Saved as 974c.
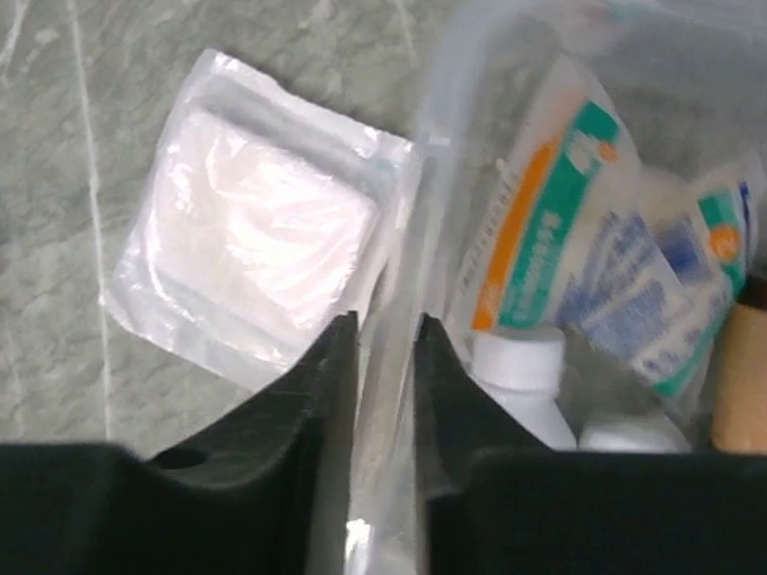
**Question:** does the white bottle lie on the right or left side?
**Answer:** right

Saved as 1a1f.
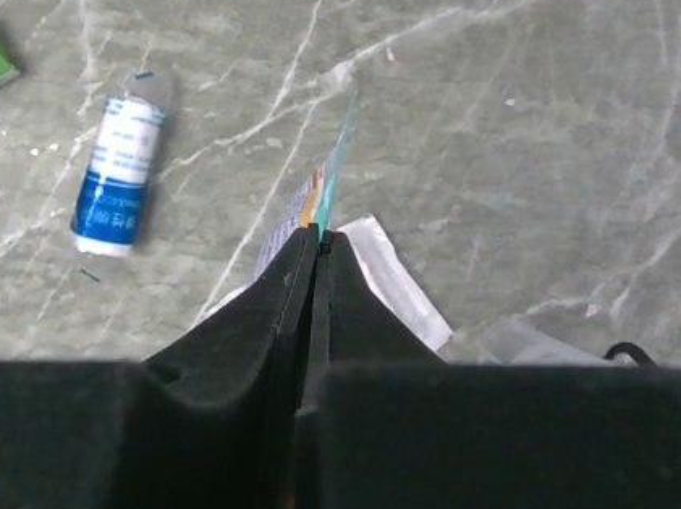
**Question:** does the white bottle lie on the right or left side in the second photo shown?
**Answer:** left

